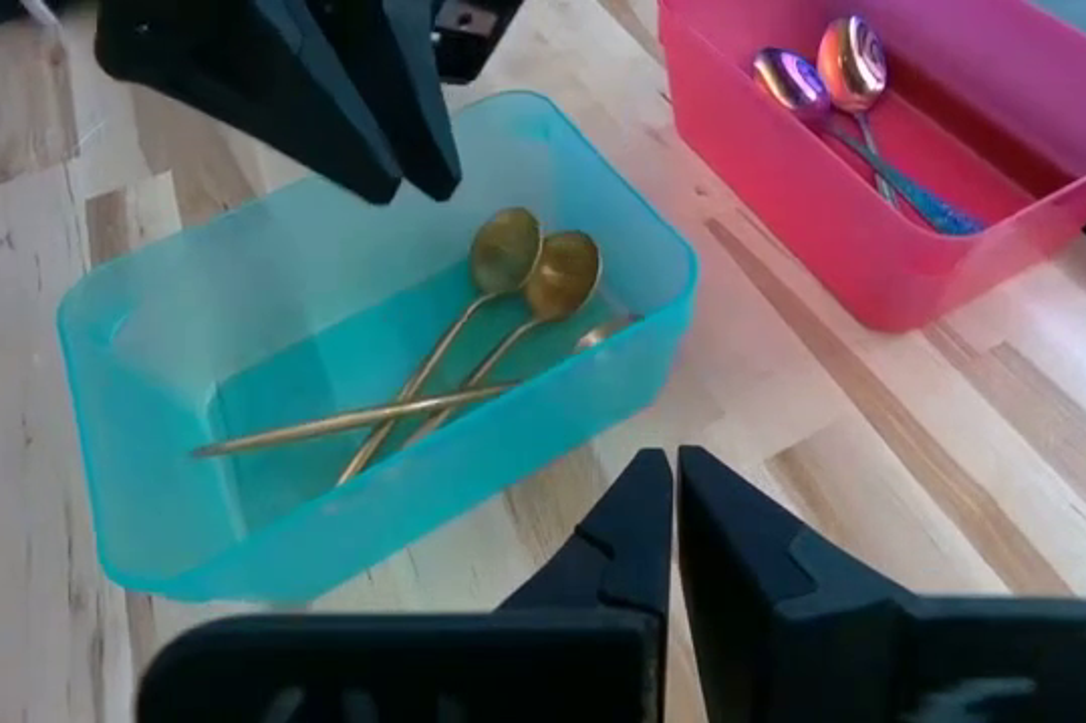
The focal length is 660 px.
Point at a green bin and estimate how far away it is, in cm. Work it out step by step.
Pixel: (133, 544)
Opposite edges: (88, 483), (673, 228)
Span in the image = sqrt((673 - 88)^2 + (483 - 228)^2) = 638 px
Actual span: about 18.5 cm
Distance = focal length * actual span / span in the image = 660 * 18.5 / 638 = 19.1 cm
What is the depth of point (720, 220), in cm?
30.8
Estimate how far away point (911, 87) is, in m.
0.335
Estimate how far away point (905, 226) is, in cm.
21.3
